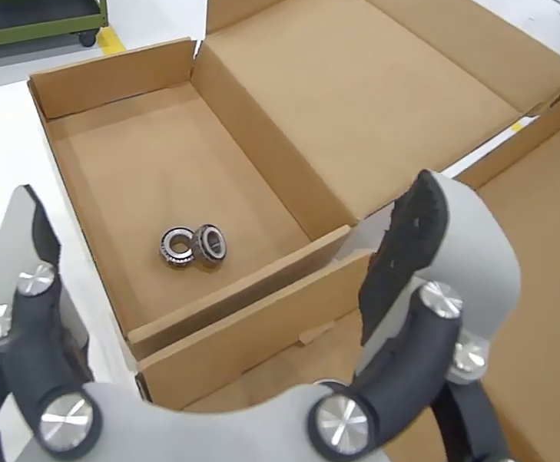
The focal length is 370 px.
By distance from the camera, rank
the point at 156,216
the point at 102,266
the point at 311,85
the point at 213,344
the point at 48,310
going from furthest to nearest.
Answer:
1. the point at 311,85
2. the point at 156,216
3. the point at 102,266
4. the point at 213,344
5. the point at 48,310

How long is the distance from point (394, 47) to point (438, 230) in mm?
390

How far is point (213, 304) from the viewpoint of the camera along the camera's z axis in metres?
0.28

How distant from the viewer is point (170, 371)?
0.26m

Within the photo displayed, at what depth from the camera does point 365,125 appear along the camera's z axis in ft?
1.24

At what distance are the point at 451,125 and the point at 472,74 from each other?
0.07 meters

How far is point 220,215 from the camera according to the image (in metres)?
0.39

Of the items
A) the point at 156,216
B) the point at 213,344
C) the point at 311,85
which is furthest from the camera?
the point at 311,85

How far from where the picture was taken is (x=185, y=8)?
61.21 inches

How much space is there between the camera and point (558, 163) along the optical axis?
29.4cm

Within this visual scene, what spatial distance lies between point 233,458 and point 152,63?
0.46 metres

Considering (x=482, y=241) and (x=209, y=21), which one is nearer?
(x=482, y=241)

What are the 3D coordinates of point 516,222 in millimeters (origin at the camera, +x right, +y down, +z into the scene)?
(176, -7, 298)

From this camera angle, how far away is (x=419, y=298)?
8.6 centimetres

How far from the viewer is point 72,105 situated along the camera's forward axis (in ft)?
1.31

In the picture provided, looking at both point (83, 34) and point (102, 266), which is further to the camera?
point (83, 34)

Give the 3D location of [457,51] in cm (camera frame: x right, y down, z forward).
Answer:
(19.2, -19.3, 39.3)

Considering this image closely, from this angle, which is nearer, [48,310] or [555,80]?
[48,310]

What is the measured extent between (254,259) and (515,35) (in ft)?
1.13

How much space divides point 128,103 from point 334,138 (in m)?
0.27

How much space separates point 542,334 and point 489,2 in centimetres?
258.8

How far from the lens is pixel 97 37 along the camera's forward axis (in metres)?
1.34

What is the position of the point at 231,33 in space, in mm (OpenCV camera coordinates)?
(-60, -250, 431)
